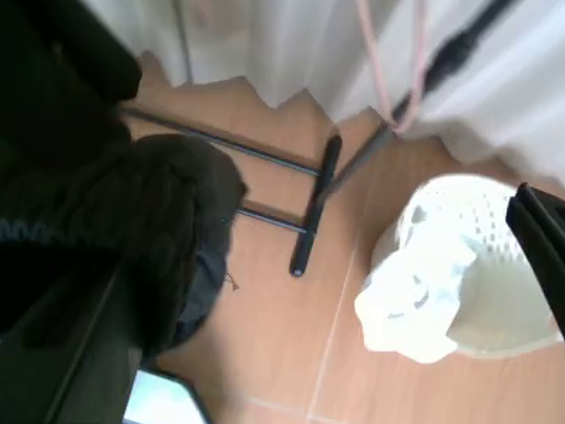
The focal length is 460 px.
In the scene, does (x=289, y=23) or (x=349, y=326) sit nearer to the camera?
(x=289, y=23)

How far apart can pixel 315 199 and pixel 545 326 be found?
0.65 m

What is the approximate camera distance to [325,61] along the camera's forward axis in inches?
44.04

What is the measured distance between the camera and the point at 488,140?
3.849 feet

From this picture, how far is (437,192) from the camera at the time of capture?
1074mm

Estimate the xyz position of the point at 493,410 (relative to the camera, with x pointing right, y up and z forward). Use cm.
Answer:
(59.2, -55.7, 124.2)

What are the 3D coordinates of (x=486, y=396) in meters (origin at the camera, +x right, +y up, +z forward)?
(0.574, -0.519, 1.250)

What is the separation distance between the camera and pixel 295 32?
3.195 ft

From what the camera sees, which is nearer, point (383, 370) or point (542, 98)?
point (542, 98)

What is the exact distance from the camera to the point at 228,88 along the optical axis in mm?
1347

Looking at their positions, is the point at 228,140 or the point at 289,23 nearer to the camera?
the point at 289,23

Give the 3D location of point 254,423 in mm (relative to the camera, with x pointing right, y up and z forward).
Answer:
(-71, -544, 1180)

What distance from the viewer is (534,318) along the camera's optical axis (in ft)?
3.36

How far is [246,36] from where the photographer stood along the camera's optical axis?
1.11 meters

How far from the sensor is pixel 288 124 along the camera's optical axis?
134.6cm

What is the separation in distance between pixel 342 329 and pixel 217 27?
0.82 meters

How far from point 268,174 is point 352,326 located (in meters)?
0.48

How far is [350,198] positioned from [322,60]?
400 mm

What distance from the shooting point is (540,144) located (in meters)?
1.15

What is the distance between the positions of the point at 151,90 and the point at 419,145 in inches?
31.19

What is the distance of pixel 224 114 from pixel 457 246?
764 mm
